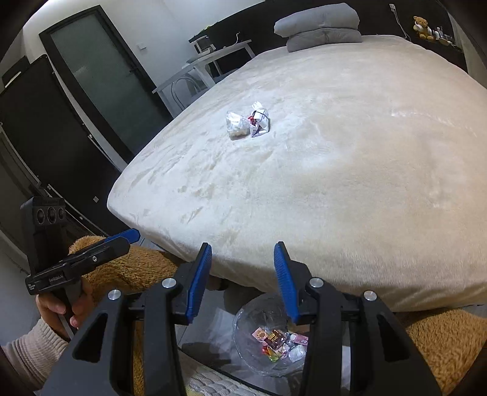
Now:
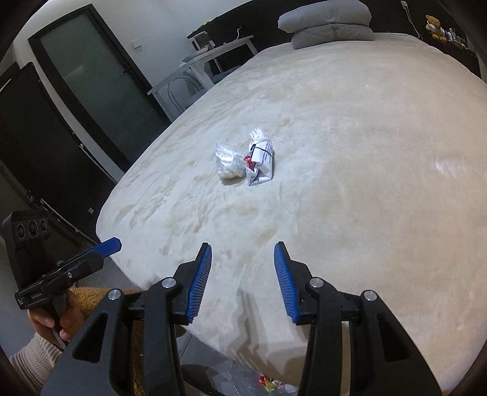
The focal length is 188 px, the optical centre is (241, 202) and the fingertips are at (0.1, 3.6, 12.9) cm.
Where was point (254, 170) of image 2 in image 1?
[255, 125]
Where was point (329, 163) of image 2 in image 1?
[308, 118]
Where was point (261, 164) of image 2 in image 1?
[260, 121]
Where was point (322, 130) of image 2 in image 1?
[305, 102]
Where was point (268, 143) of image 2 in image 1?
[265, 111]
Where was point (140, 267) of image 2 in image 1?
[158, 210]
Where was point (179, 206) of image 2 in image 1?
[196, 157]
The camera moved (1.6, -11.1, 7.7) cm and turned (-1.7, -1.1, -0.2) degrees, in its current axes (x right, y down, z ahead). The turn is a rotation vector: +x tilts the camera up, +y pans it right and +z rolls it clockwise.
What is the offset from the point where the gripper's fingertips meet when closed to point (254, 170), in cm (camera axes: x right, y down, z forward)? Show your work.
Same point in image 1: (255, 125)
Lens distortion: too large to triangulate
Estimated depth ≈ 25.2 cm
Right of the camera = (x - centre x) * depth / focal length = (254 - 241) * 25.2 / 188 = 1.7 cm
Down from the camera = (y - centre y) * depth / focal length = (170 - 202) * 25.2 / 188 = -4.3 cm
Offset = (right, down, depth) - fingertips = (1.7, -4.3, 25.2) - (0.1, 3.6, 12.9) = (1.6, -7.9, 12.3) cm
Between the fingers? no
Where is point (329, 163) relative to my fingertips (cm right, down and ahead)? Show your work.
Same point in image 1: (308, 118)
Lens distortion: too large to triangulate
Estimated depth ≈ 21.4 cm
Right of the camera ≈ 11.1 cm
Down from the camera ≈ -4.8 cm
Offset = (right, down, depth) - fingertips = (11.1, -4.8, 21.4) - (0.1, 3.6, 12.9) = (11.0, -8.4, 8.5) cm
Between the fingers? no
